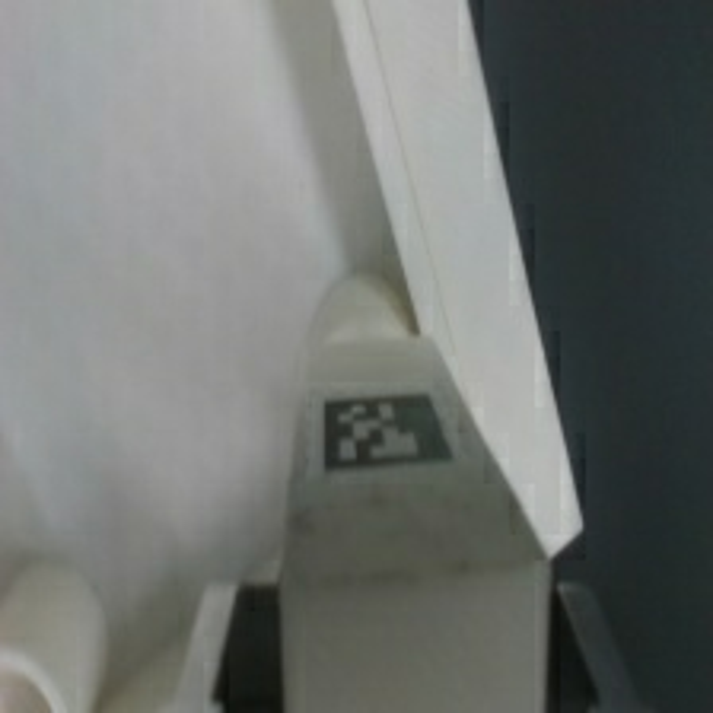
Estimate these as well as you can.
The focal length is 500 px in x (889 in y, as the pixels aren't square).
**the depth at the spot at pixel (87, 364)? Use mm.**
The camera is 154 millimetres from the spot at pixel (87, 364).

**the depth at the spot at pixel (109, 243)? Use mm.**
The camera is 148 millimetres from the spot at pixel (109, 243).

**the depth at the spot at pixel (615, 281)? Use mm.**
The camera is 158 millimetres from the spot at pixel (615, 281).

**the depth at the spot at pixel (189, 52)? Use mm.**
The camera is 139 millimetres from the spot at pixel (189, 52).

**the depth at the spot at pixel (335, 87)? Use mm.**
The camera is 142 millimetres from the spot at pixel (335, 87).

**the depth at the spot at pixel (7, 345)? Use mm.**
The camera is 152 millimetres from the spot at pixel (7, 345).

